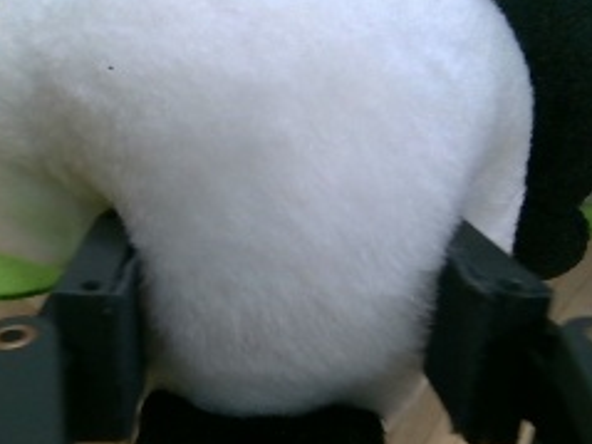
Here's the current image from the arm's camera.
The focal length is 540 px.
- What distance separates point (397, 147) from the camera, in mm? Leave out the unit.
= 81
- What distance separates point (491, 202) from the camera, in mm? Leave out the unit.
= 101
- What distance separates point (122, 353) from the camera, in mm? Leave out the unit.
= 72
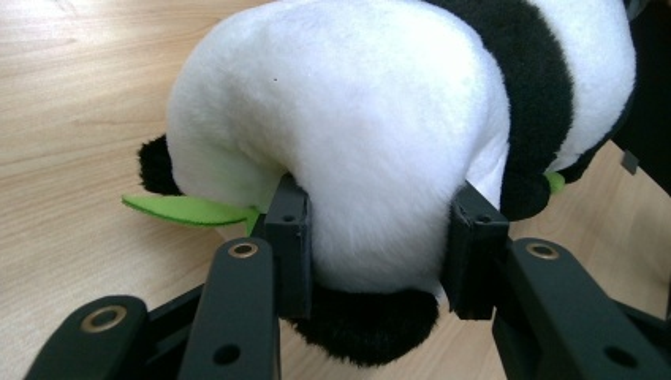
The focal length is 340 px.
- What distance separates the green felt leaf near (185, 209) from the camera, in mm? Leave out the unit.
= 116
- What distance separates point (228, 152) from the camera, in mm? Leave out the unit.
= 105
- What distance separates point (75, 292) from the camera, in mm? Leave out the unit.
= 140
